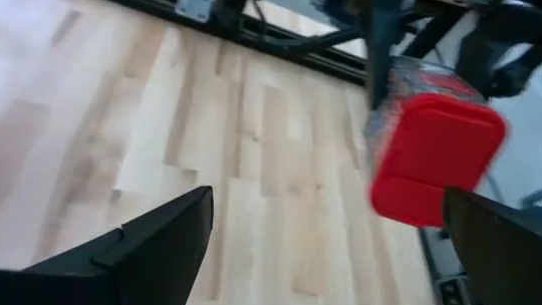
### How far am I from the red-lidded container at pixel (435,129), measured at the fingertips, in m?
0.060 m

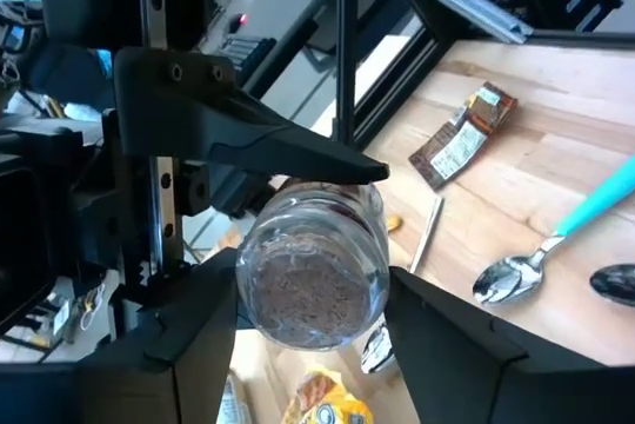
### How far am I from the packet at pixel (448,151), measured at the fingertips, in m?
0.394 m

